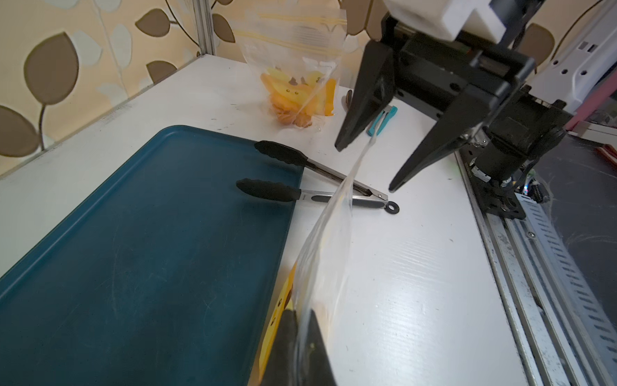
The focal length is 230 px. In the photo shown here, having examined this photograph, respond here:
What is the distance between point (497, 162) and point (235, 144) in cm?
46.9

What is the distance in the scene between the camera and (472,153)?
1.654ft

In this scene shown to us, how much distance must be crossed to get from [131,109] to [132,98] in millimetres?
74

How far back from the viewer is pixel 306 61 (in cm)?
38.1

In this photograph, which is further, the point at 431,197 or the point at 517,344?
the point at 431,197

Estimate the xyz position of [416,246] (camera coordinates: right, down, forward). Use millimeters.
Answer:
(153, 72, 340)

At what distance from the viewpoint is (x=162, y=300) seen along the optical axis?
0.24 metres

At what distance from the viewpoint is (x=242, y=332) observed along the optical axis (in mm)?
235

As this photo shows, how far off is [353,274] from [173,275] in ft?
0.70

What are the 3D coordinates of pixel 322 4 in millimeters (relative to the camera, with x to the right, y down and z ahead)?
(35, -457, 595)

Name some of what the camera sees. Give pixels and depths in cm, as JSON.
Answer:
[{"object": "empty blue tray", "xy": [129, 252], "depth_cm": 26.5}]

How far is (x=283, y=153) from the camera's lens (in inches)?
15.23

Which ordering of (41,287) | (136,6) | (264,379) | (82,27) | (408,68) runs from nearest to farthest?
(264,379)
(408,68)
(41,287)
(82,27)
(136,6)

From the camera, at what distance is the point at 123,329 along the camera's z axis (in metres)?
0.22

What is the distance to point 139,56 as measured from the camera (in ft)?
1.66

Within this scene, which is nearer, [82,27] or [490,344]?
[490,344]

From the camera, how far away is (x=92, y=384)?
0.19 m

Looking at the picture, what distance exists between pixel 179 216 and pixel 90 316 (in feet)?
0.41
